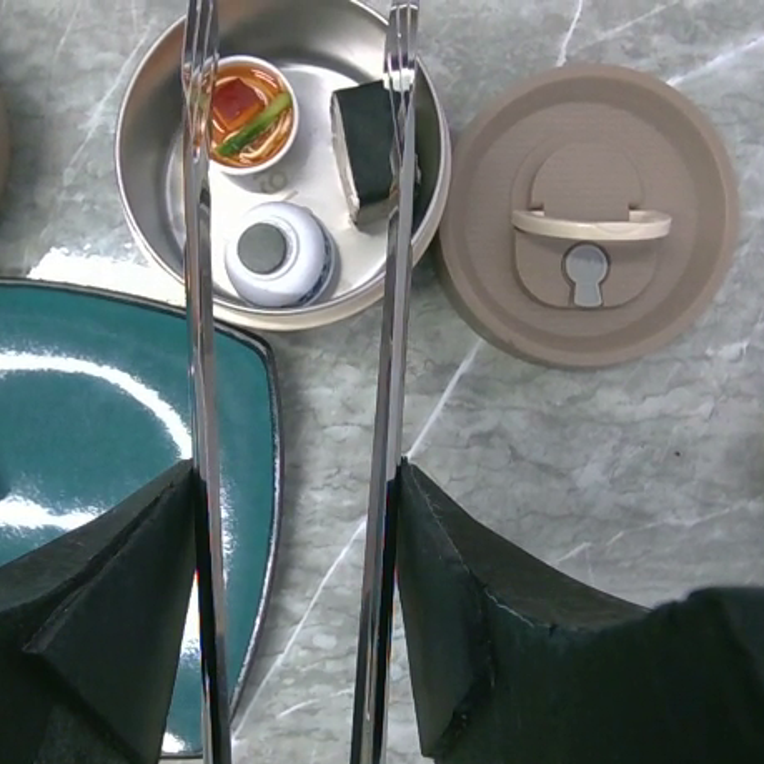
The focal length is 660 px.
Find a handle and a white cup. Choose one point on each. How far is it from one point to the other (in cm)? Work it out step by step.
Handle: at (591, 228), depth ≈ 22.3 cm
White cup: at (277, 253), depth ≈ 23.2 cm
Gap in the image plane ≈ 10.9 cm
Depth gap = 23.2 - 22.3 = 0.9 cm
Straight-line distance = √(gap in the image plane² + depth gap²) = √(10.9² + 0.9²) = 10.9 cm
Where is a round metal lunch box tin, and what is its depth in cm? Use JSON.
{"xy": [158, 200], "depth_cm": 25.5}
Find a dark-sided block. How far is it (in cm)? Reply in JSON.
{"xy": [365, 132], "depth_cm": 22.0}
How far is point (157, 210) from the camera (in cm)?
25.1
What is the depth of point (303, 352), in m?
0.273
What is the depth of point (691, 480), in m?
0.271
